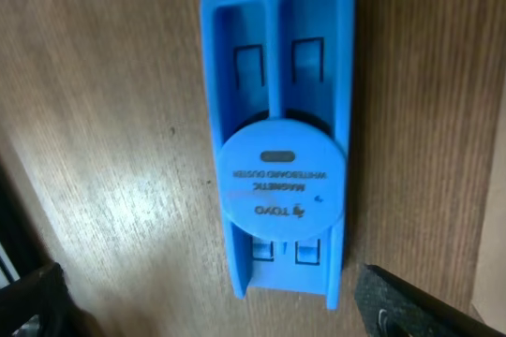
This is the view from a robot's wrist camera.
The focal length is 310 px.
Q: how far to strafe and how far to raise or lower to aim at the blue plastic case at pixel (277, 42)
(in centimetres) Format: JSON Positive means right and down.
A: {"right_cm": 2.3, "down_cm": -6.7}
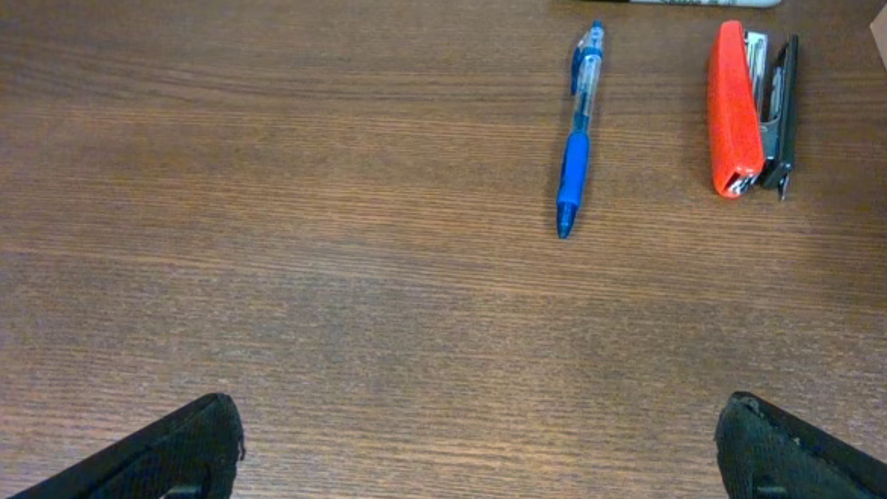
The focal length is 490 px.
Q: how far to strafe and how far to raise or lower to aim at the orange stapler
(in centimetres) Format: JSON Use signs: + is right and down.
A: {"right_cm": 12.4, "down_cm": -2.4}
